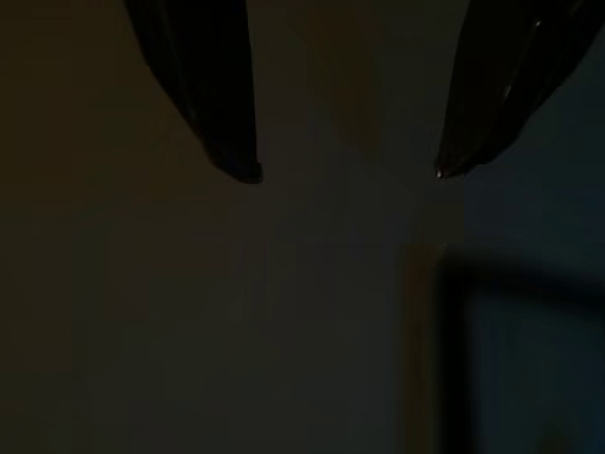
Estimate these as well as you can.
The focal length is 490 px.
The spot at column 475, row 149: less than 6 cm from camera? No
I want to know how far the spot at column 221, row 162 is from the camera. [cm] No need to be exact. Roughly 10 cm
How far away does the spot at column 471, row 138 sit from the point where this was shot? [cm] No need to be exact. Roughly 9 cm
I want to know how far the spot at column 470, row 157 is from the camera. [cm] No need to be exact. Roughly 9 cm
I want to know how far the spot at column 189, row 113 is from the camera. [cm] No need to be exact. Roughly 8 cm
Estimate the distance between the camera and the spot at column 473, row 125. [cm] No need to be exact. Roughly 9 cm
